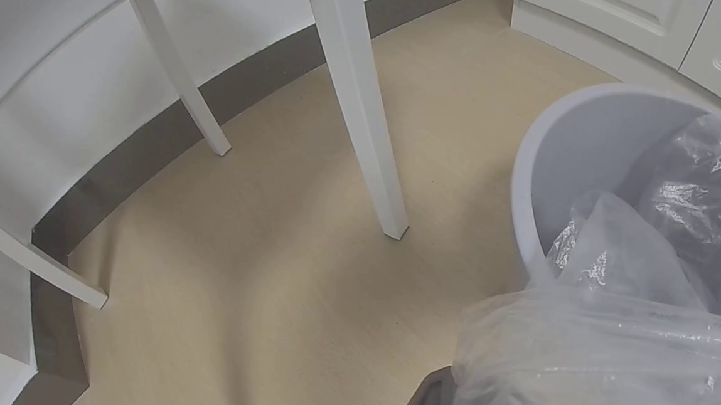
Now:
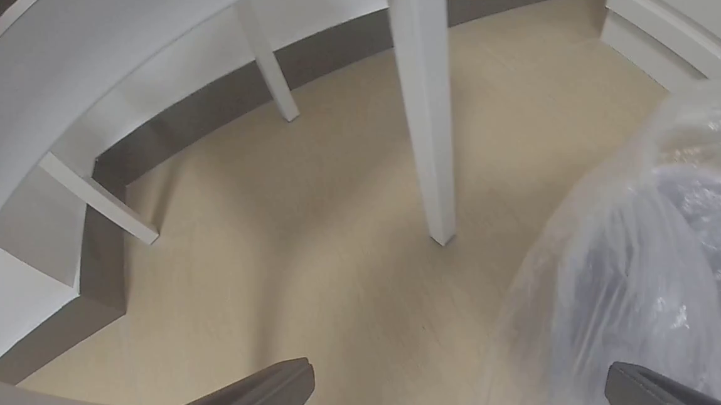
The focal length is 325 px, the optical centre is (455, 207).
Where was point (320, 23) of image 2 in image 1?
[239, 54]
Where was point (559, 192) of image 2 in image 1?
[500, 168]
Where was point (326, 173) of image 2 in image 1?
[268, 197]
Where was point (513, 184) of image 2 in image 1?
[455, 169]
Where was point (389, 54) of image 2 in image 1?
[312, 75]
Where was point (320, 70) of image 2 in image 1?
[246, 102]
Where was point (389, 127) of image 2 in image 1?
[324, 141]
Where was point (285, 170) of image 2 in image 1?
[226, 202]
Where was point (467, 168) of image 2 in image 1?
[407, 164]
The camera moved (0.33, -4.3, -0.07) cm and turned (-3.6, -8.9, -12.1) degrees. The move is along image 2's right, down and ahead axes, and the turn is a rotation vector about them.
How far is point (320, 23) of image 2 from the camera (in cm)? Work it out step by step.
Match in image 1: (239, 54)
Lens distortion: too large to triangulate
Estimated depth ~ 54.3 cm
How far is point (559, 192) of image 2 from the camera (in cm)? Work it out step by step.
Match in image 1: (500, 168)
Lens distortion: small
Without the rotation = (500, 168) rotated by (3.6, 8.9, 12.1) degrees = (563, 162)
Parallax in y = 162 - 192 = -30 px
Pixels from centre = 162 - 207 = -45 px
Depth = (focal length * move down - pixels from centre * move ahead) / parallax = (325 * (-4.3) - (-45) * (-0.07)) / (-30) = (-1397.5 - 3.15) / (-30) = -1400.65 / (-30) = 46.7 cm
